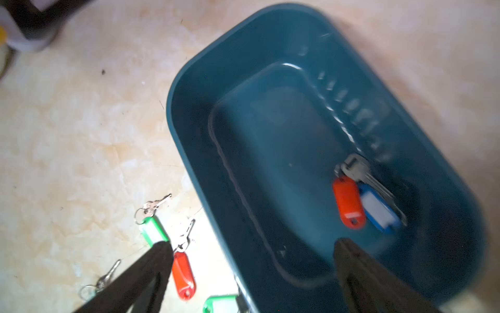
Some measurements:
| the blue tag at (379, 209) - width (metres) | 0.022 |
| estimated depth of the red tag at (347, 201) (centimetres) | 17.3 |
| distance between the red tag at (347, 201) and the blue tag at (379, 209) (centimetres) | 3.2 |
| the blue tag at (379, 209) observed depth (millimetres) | 172 |
